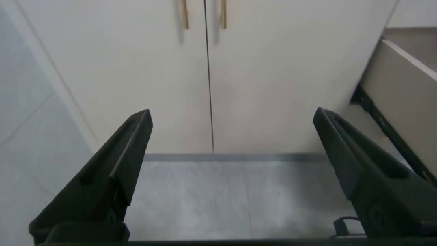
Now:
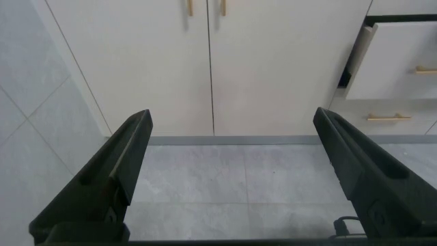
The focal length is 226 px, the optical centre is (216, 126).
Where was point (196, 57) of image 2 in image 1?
[193, 72]
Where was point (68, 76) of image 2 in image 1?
[52, 93]
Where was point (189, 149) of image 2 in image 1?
[187, 165]
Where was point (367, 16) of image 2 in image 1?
[386, 28]
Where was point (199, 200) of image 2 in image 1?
[197, 225]
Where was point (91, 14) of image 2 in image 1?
[74, 26]
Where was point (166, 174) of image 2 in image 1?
[162, 194]
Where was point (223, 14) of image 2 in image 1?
[223, 26]
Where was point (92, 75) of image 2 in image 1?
[79, 91]
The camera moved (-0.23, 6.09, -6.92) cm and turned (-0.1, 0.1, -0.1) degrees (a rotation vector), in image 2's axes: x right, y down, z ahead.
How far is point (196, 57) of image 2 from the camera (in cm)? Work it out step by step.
Same point in image 1: (193, 72)
Lens distortion: small
With the camera's turn undone = (193, 72) rotated by (0.1, -0.1, 0.1) degrees = (193, 72)
Parallax in y = 72 - 57 = 15 px
Pixels from centre = 72 - 126 = -54 px
Depth = (focal length * move down - pixels from centre * move ahead) / parallax = (226 * 6.09 - (-54) * (-6.92)) / 15 = (1376.34 - 373.68) / 15 = 1002.66 / 15 = 66.8 cm
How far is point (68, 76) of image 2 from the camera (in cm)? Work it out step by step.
Same point in image 1: (52, 93)
Lens distortion: small
With the camera's turn undone = (52, 93) rotated by (0.1, -0.1, 0.1) degrees = (51, 92)
Parallax in x = 51 - 68 = -17 px
Pixels from centre = 51 - 216 = -165 px
Depth = (focal length * move right - pixels from centre * move ahead) / parallax = (226 * (-0.23) - (-165) * (-6.92)) / (-17) = (-51.98 - 1141.8) / (-17) = -1193.78 / (-17) = 70.2 cm
